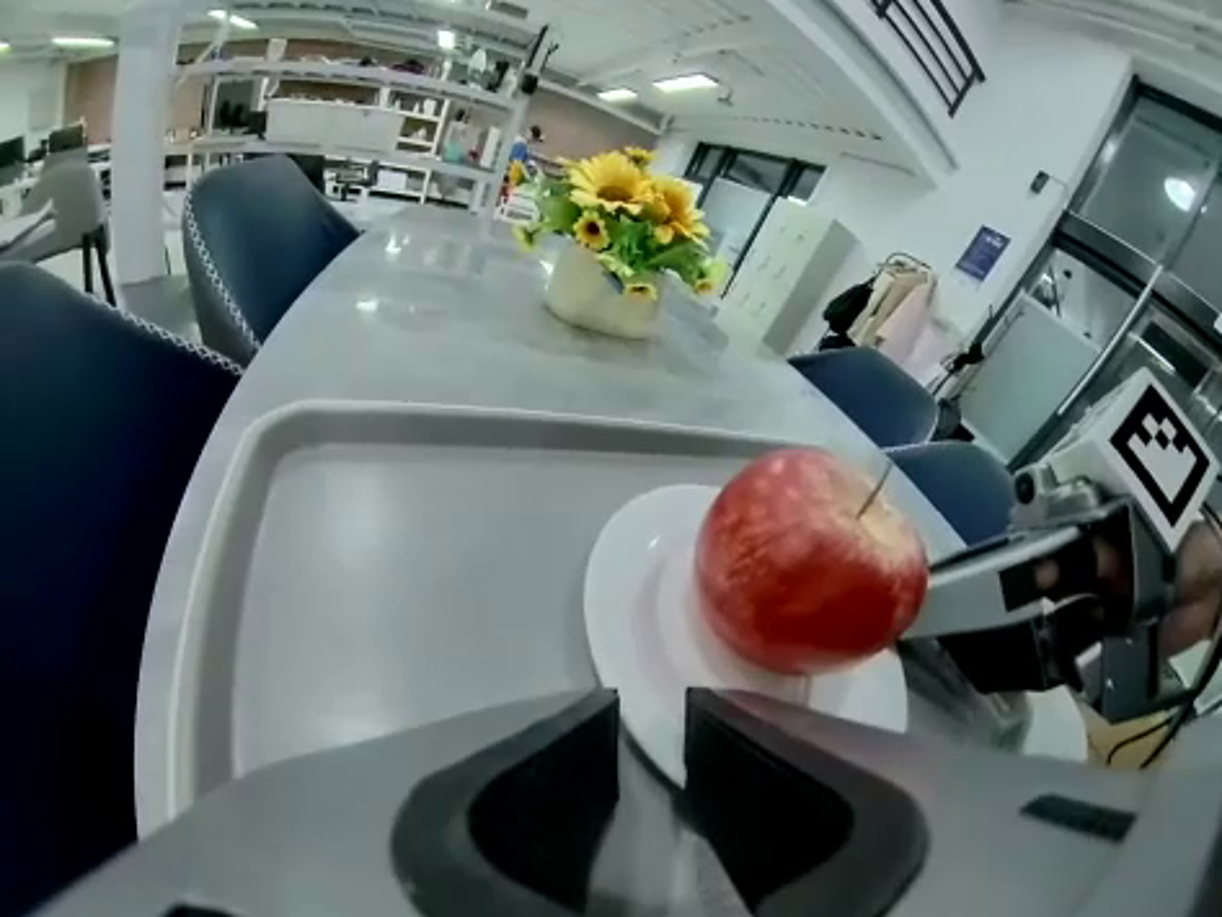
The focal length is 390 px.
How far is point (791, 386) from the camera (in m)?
0.558
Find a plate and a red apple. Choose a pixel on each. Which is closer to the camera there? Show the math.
Plate: at (652, 647), depth ≈ 13.1 cm
Red apple: at (807, 582), depth ≈ 10.1 cm
Comparison: 10.1 < 13.1
Closer: red apple
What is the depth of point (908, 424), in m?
0.719
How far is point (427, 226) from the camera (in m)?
0.516
